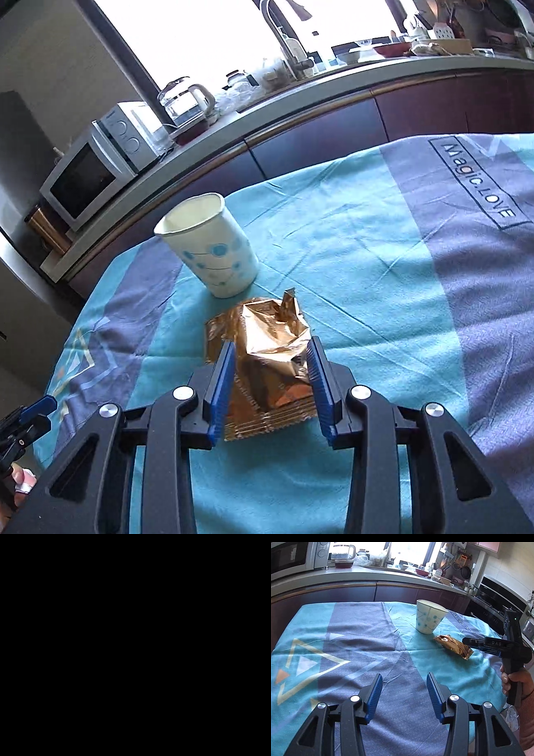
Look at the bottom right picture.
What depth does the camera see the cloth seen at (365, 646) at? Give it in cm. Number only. 22.2
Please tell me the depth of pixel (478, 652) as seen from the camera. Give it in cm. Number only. 32.6
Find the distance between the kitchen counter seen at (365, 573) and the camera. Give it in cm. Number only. 46.8
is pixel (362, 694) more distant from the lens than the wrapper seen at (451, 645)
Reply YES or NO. NO
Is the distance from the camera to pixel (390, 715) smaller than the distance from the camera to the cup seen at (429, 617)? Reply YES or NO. YES
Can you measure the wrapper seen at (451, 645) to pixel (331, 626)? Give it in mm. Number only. 291
